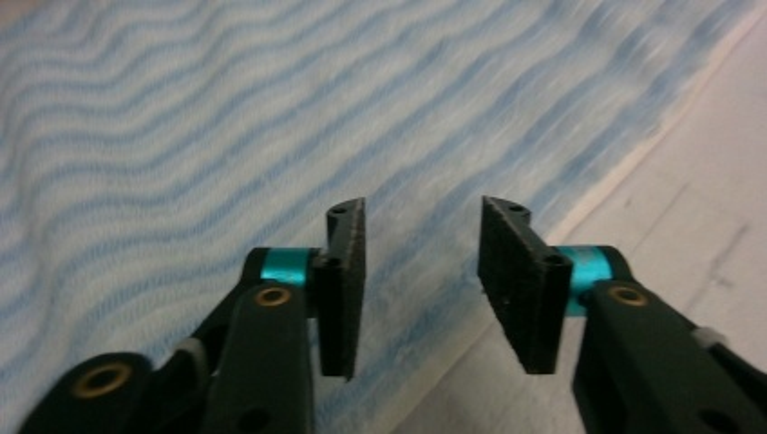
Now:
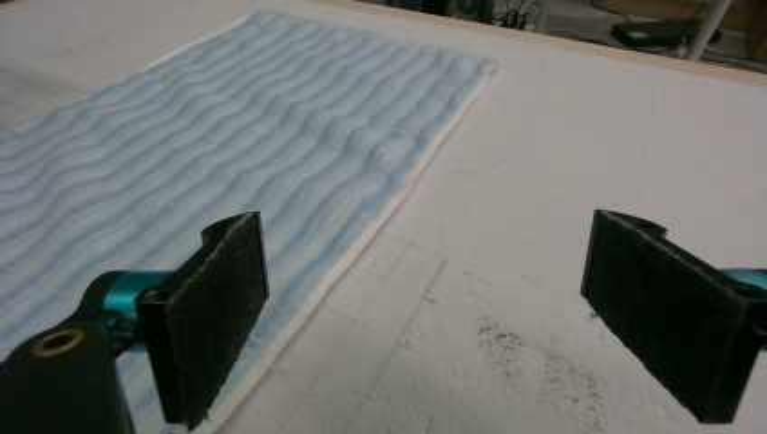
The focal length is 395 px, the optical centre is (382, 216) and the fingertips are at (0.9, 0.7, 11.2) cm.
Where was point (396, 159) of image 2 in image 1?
[668, 56]
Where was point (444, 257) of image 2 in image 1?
[743, 219]
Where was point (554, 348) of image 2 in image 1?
out of view
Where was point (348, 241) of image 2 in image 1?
[602, 166]
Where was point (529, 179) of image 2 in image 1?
out of view
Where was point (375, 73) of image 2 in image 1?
out of view
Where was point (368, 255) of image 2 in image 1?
[622, 193]
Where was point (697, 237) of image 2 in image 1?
out of view
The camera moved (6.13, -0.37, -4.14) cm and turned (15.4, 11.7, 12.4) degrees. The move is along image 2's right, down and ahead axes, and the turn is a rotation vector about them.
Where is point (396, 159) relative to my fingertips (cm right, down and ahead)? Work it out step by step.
Match in image 1: (668, 56)
Lens distortion: small
Without the rotation = (668, 56) rotated by (-15.4, -11.7, -12.4) degrees = (522, 140)
Disparity in x = 522 − 396 = 126 px
Pixels from centre = 522 − 382 = 140 px
Depth = (focal length × move right − pixels from centre × move ahead) ÷ disparity = (395 × 6.13 − 140 × (-4.14)) ÷ 126 = (2421.35 − (-579.6)) ÷ 126 = 3000.95 ÷ 126 = 23.8 cm
Right of the camera = (x − centre x) × depth ÷ focal length = (396 − 382) × 23.8 ÷ 395 = 0.8 cm
Down from the camera = (y − centre y) × depth ÷ focal length = (159 − 216) × 23.8 ÷ 395 = -3.4 cm
From the fingertips = (right, down, depth) − fingertips = (0.8, -3.4, 23.8) − (0.9, 0.7, 11.2) = (-0.1, -4.1, 12.6) cm
Would the fingertips close on that exact spot? no
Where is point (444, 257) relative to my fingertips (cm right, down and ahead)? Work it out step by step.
Match in image 1: (743, 219)
Lens distortion: small
Without the rotation = (743, 219) rotated by (-15.4, -11.7, -12.4) degrees = (624, 258)
Disparity in x = 624 − 444 = 180 px
Pixels from centre = 624 − 382 = 242 px
Depth = (focal length × move right − pixels from centre × move ahead) ÷ disparity = (395 × 6.13 − 242 × (-4.14)) ÷ 180 = (2421.35 − (-1001.88)) ÷ 180 = 3423.23 ÷ 180 = 19.0 cm
Right of the camera = (x − centre x) × depth ÷ focal length = (444 − 382) × 19.0 ÷ 395 = 3.0 cm
Down from the camera = (y − centre y) × depth ÷ focal length = (257 − 216) × 19.0 ÷ 395 = 2.0 cm
From the fingertips = (right, down, depth) − fingertips = (3.0, 2.0, 19.0) − (0.9, 0.7, 11.2) = (2.1, 1.3, 7.8) cm
Would the fingertips close on that exact spot? no
